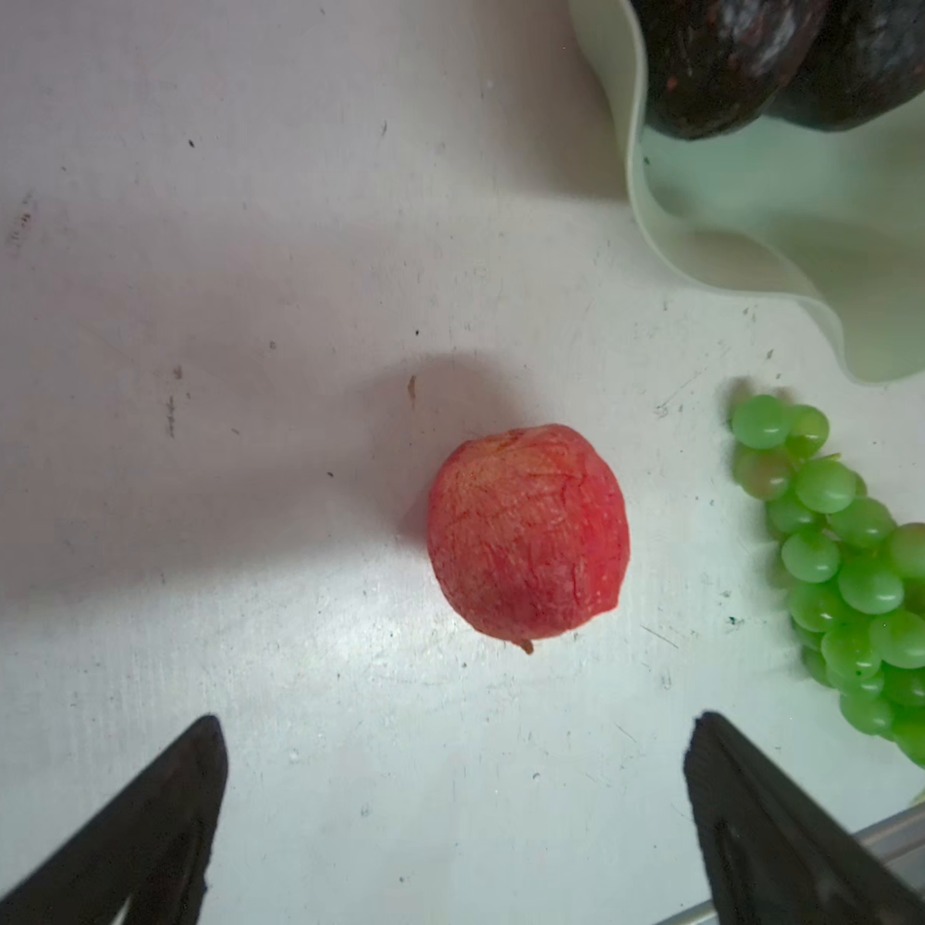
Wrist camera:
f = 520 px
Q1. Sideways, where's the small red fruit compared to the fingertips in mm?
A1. 19 right

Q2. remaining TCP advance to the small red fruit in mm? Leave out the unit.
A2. 39

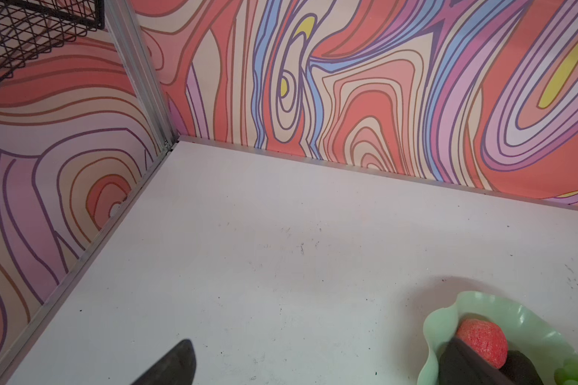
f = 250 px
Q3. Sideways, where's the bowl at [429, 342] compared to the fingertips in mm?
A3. 137 right

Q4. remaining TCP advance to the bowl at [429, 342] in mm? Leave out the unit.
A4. 139

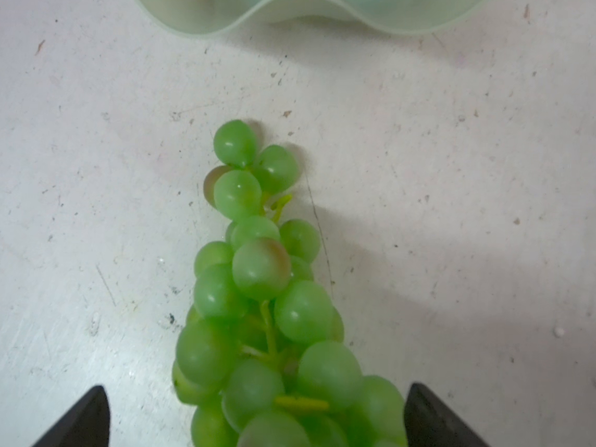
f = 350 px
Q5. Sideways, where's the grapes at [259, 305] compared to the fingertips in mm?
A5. 3 right

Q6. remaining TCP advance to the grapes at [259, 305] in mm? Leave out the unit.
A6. 23

